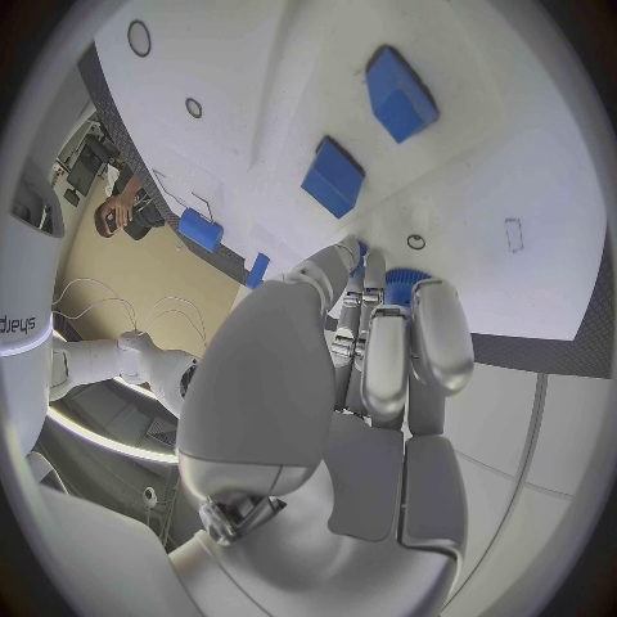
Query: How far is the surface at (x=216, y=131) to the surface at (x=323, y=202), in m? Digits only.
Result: 0.076
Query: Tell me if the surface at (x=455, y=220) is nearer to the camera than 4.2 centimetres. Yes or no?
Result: No.
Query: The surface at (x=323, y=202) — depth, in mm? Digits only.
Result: 68
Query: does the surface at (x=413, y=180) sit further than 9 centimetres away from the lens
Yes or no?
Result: No.
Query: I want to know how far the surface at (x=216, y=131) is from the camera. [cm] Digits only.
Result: 7.2
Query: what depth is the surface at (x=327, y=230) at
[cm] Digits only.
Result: 12.1
